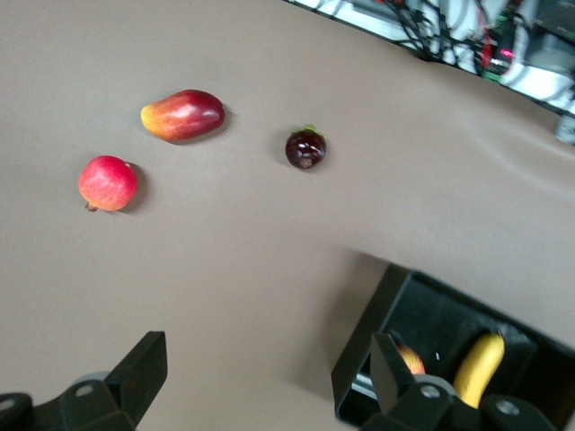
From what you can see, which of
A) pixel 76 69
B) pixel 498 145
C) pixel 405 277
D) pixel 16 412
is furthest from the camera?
pixel 498 145

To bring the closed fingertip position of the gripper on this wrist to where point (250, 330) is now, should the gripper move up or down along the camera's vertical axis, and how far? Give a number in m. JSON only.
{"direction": "down", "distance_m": 0.123}

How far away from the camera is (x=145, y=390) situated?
0.423 feet

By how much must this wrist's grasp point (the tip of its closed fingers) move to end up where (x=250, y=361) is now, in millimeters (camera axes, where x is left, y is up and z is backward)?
(57, -176, -416)

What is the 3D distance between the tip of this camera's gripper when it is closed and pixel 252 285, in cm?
41.2

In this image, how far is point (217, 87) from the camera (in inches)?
21.43

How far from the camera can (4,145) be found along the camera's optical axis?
0.539 m

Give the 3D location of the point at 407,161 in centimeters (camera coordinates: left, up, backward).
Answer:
(-19.0, 9.5, -56.5)

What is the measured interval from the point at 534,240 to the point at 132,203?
667mm

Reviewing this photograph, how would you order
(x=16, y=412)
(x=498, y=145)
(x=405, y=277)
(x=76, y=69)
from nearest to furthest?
(x=16, y=412), (x=405, y=277), (x=76, y=69), (x=498, y=145)

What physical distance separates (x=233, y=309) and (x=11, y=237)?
0.371 meters

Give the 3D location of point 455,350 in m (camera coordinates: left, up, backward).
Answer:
(-0.284, -0.225, -0.592)

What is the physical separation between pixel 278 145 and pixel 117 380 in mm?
473

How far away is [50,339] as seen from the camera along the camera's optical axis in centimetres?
56.6

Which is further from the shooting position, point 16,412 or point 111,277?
point 111,277

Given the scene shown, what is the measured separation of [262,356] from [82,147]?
1.458 ft

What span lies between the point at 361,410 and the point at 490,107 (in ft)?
1.735

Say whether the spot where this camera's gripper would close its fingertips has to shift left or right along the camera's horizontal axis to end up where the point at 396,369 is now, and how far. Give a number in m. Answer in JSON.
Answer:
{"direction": "right", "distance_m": 0.047}

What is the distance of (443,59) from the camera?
0.545m

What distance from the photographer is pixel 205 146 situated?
1.807ft

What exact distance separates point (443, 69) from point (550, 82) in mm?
170

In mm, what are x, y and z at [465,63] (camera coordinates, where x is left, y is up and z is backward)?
(-279, 248, -548)

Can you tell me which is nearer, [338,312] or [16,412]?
[16,412]

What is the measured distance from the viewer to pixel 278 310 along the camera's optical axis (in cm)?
57.6

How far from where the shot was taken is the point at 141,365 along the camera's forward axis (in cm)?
12.6

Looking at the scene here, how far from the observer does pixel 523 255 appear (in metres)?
0.585
